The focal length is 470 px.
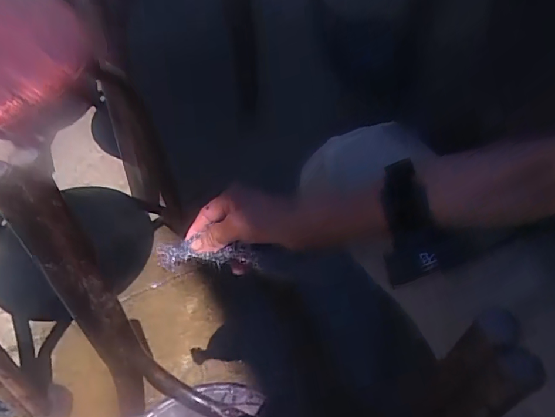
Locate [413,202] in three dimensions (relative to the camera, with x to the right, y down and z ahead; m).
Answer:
(0.115, -0.005, 0.393)

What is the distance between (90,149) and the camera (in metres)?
1.205

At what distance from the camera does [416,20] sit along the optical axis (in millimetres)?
1083

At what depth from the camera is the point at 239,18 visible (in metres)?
0.447

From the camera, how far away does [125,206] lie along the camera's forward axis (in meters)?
0.972

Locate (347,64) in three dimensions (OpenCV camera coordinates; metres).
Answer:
(0.138, -0.284, 0.920)

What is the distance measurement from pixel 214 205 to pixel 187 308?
45.2 cm

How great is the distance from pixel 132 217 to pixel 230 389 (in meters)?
0.435

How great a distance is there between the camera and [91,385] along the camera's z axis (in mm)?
748

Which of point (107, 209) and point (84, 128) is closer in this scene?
point (107, 209)

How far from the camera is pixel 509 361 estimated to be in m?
0.274

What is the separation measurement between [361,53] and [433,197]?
683 mm

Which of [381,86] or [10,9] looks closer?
[10,9]

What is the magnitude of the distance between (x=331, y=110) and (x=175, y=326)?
1.722ft

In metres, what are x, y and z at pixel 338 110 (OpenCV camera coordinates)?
(0.129, -0.208, 0.988)

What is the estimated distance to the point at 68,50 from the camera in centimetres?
62.7

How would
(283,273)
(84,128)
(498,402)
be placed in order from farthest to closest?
(84,128) → (283,273) → (498,402)

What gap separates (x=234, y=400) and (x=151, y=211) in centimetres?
47.8

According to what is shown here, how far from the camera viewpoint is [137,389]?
665mm

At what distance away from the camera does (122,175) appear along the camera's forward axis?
109.4 cm

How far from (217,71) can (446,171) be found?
0.313m

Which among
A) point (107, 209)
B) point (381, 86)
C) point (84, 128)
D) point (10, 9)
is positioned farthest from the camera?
point (84, 128)

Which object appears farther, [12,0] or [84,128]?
[84,128]
